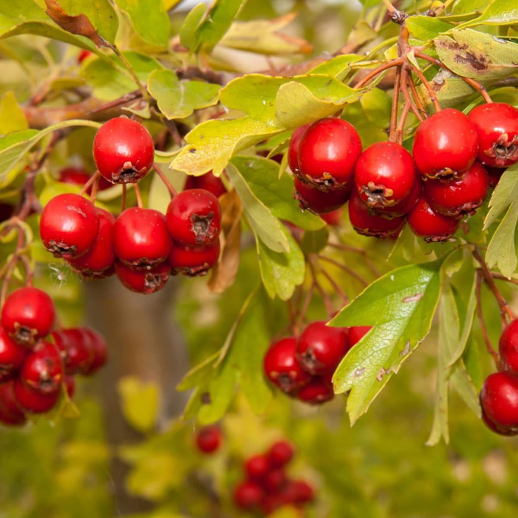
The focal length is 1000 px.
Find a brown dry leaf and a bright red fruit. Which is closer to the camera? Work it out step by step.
Brown dry leaf: at (228, 243), depth ≈ 19.7 cm
Bright red fruit: at (329, 153), depth ≈ 14.6 cm
Compare the depths: 14.6 < 19.7
Closer: bright red fruit
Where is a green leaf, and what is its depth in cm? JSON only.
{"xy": [389, 332], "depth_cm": 16.8}
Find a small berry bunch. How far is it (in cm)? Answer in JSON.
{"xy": [135, 225], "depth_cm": 16.7}
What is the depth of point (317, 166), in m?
0.147
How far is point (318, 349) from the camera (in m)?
0.188
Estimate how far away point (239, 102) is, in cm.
15.2
